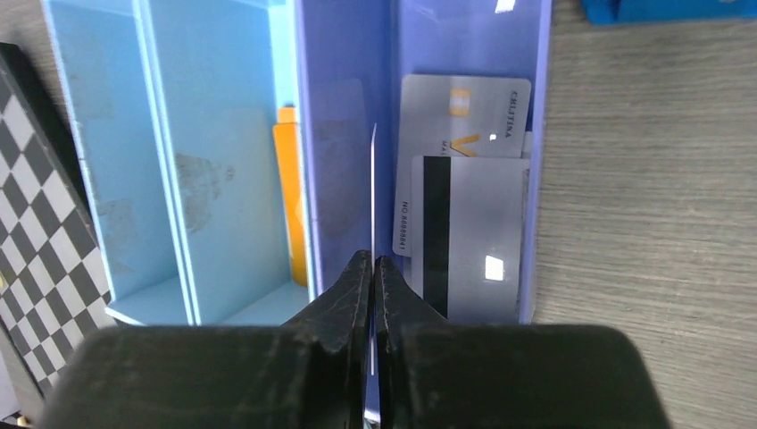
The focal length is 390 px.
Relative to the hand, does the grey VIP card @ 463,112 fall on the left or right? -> right
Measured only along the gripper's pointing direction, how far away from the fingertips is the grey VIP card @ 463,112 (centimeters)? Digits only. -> 5.5
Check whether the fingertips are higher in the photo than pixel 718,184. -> no
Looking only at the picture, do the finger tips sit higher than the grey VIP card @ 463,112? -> no
